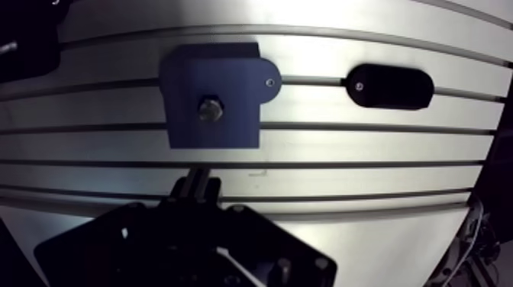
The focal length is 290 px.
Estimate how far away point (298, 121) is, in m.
0.303
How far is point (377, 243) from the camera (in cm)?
38.8
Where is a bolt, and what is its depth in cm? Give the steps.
Pixel: (211, 106)
Endpoints: (198, 110), (222, 110)
Span in the image = 222 - 198 = 24 px
Real span ~ 1.8 cm
Depth = focal length * real span / span in the image = 290 * 1.8 / 24 = 21.8 cm
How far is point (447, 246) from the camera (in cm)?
40.3
